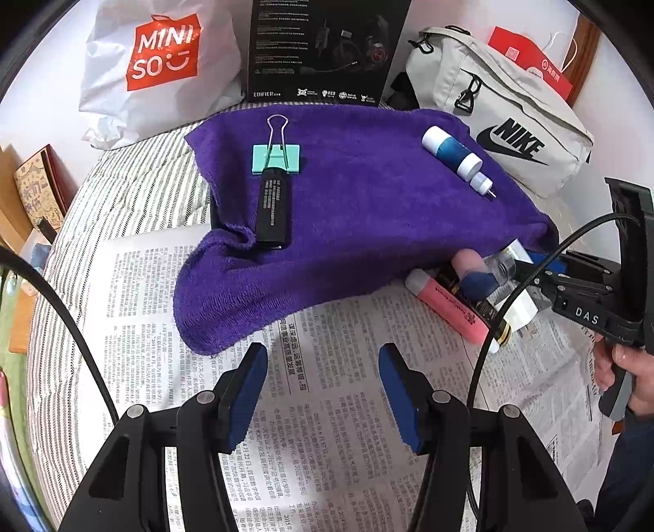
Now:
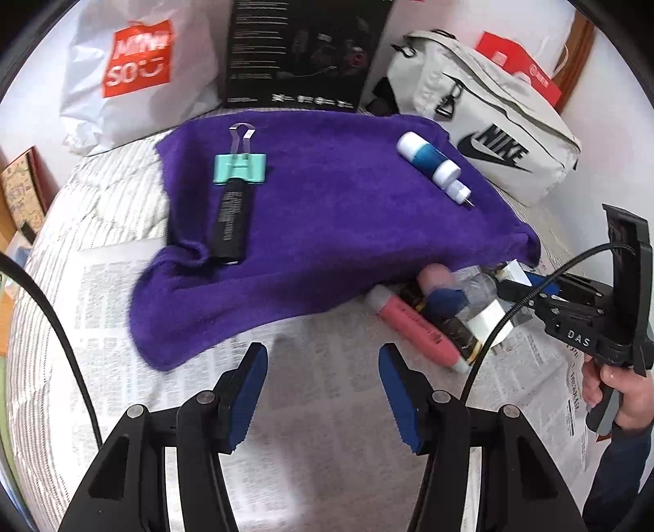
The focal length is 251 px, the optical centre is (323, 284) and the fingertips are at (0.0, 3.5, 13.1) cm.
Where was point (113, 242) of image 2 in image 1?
[146, 231]
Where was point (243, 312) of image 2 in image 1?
[289, 295]
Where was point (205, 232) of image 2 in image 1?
[246, 218]
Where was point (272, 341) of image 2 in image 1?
[318, 323]
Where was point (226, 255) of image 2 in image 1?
[272, 239]
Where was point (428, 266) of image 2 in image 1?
[461, 251]
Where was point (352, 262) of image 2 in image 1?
[388, 248]
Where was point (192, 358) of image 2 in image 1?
[240, 341]
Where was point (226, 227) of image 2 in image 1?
[271, 213]
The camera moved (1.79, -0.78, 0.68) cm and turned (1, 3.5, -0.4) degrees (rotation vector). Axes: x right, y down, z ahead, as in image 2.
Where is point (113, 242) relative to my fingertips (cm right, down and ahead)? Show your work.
Same point in image 1: (146, 231)
Lens distortion: too large to triangulate
Depth by eye: about 15.0 cm
Right of the camera: about -17.2 cm
Down from the camera: about -3.4 cm
From the fingertips = (right, down, depth) - fingertips = (-17.2, -3.4, 15.0) - (0.0, 3.5, 13.1) = (-17.2, -6.9, 1.9) cm
Between the fingers? no
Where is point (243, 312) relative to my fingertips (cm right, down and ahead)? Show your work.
Same point in image 1: (289, 295)
Lens distortion: too large to triangulate
Depth by eye: about 12.8 cm
Right of the camera = (x - centre x) * depth / focal length = (243 - 323) * 12.8 / 251 = -4.1 cm
Down from the camera = (y - centre y) * depth / focal length = (312 - 284) * 12.8 / 251 = 1.4 cm
From the fingertips = (right, down, depth) - fingertips = (-4.1, 1.4, 12.8) - (0.0, 3.5, 13.1) = (-4.1, -2.1, -0.3) cm
Between the fingers? no
